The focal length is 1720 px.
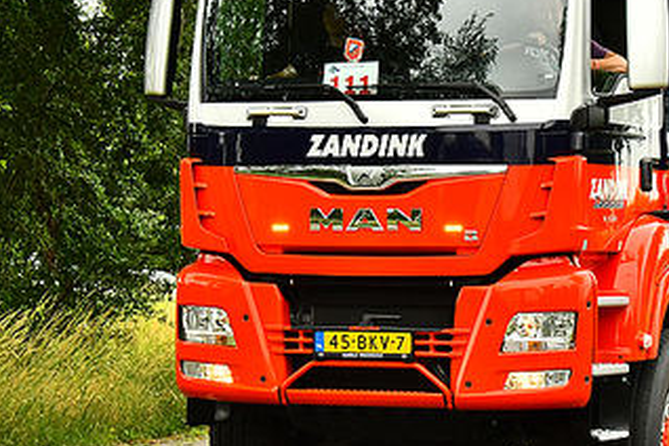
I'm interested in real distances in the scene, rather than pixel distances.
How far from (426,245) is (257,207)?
0.98 m

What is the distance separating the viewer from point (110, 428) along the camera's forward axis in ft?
47.4

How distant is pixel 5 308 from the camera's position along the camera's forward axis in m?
23.6

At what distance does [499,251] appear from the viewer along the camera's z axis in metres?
8.69

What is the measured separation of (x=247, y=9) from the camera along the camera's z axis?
9.55 metres

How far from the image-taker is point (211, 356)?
30.5 ft

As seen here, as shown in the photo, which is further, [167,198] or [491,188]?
[167,198]

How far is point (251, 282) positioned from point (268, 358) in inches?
16.7

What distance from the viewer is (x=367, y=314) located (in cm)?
902

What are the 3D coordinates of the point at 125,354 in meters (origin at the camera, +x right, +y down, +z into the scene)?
(-2.04, 1.29, 17.00)

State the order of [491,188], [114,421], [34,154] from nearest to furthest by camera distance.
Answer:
[491,188] → [114,421] → [34,154]

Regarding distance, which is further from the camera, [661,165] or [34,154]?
[34,154]

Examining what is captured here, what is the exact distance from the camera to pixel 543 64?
881 cm

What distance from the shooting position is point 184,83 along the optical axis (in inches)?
569

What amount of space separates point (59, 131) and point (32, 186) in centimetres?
87

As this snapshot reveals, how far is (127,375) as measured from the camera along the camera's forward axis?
1581cm

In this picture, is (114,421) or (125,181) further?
(125,181)

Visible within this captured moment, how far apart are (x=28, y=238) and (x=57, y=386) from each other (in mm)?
8678

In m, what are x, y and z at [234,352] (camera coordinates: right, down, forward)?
(-0.53, 0.69, 9.20)

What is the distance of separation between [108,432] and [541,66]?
6.72 metres

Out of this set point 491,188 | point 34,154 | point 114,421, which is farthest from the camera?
point 34,154

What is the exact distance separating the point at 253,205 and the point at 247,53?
86 cm

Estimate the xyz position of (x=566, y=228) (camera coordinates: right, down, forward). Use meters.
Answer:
(1.17, 0.03, 8.63)
